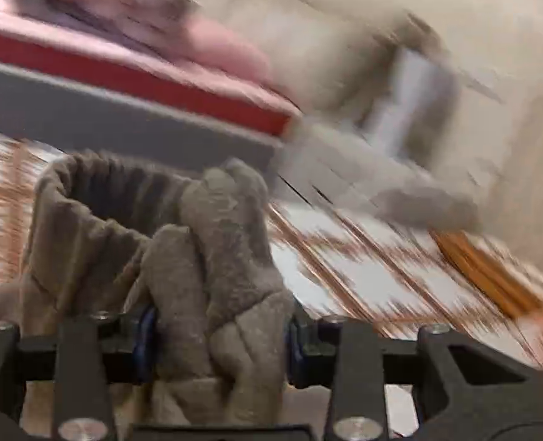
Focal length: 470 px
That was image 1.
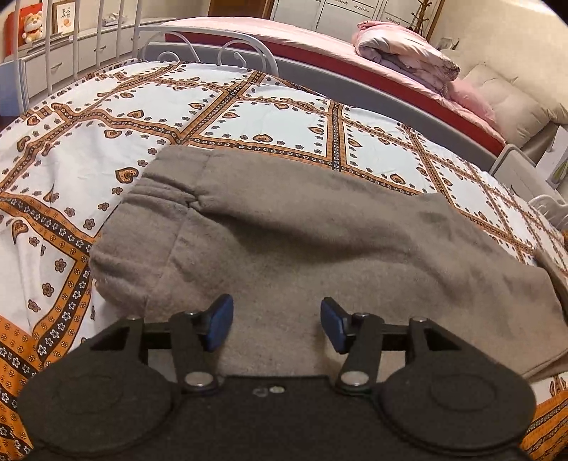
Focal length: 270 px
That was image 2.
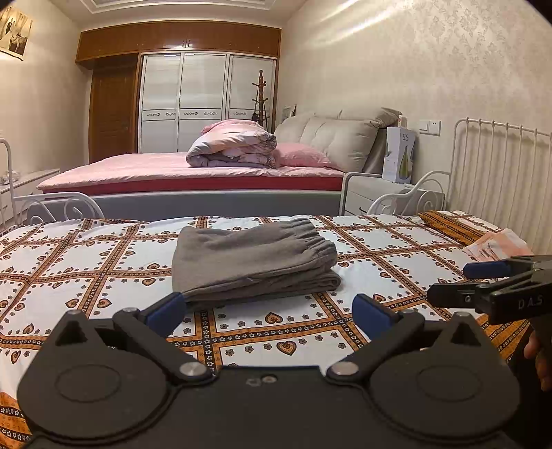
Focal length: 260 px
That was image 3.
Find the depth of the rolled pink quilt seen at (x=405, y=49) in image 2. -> 36.6 inches.
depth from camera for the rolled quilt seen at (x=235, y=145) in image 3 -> 57.1 inches.
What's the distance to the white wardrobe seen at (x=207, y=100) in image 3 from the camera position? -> 139.9 inches.
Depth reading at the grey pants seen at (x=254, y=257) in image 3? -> 18.4 inches.
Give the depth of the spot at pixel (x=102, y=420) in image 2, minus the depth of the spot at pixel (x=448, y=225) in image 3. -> -31.8 inches.
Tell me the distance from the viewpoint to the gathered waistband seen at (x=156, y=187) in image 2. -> 6.9 inches.
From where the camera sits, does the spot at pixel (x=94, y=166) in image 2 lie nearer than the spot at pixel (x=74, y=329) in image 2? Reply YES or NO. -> NO.
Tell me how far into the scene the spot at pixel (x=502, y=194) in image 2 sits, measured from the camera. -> 20.8 inches.
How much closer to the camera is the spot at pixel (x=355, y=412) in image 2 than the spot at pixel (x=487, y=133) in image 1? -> 51.5 inches.
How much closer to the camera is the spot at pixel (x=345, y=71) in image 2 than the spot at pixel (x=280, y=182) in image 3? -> 19.3 inches.
